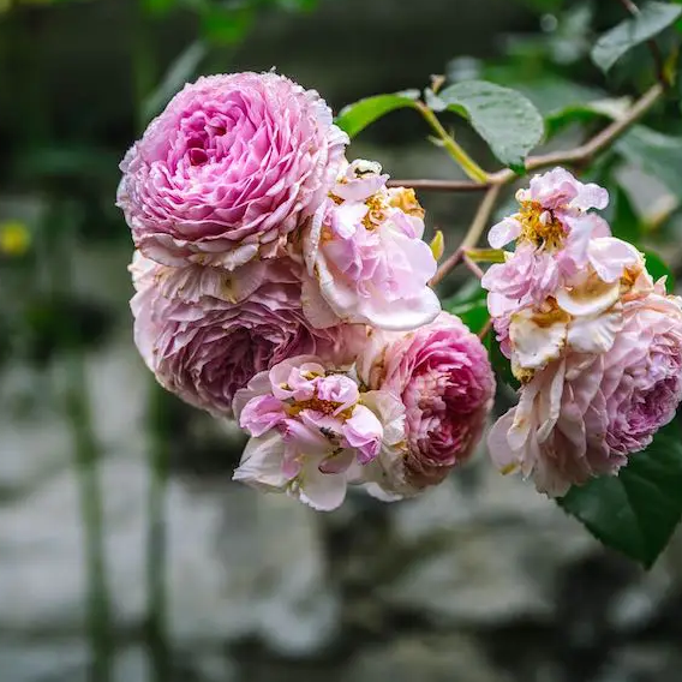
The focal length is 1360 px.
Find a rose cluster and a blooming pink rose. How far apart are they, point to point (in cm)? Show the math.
Rose cluster: pixel (298, 297), depth ≈ 39.6 cm
Blooming pink rose: pixel (227, 327), depth ≈ 39.7 cm
Difference in the image plane ≈ 2.2 cm
Depth difference = 39.7 - 39.6 = 0.1 cm
Straight-line distance = sqrt(difference in the image plane^2 + depth difference^2) = sqrt(2.2^2 + 0.1^2) = 2.2 cm
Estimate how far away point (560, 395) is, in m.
0.38
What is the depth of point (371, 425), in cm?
38.6
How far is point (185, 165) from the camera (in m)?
0.40
